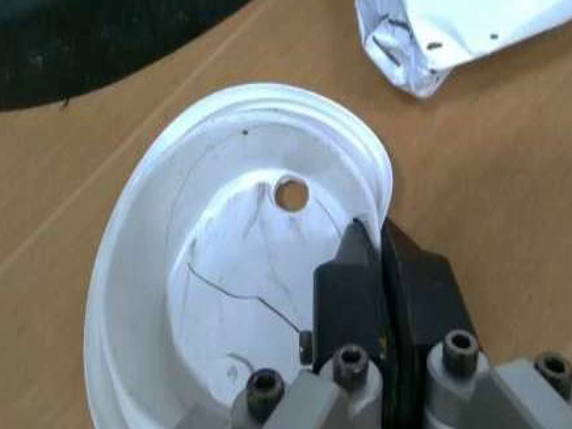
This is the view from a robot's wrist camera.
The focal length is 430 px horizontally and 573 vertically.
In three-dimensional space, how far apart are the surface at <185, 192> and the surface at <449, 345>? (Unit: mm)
It's about 117 millimetres.

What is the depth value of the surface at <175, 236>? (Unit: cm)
17.6 centimetres from the camera.

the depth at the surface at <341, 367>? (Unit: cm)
About 8.9 centimetres.

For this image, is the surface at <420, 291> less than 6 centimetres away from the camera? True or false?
False.

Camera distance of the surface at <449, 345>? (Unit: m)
Maybe 0.092 metres.

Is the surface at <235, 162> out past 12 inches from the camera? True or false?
False.

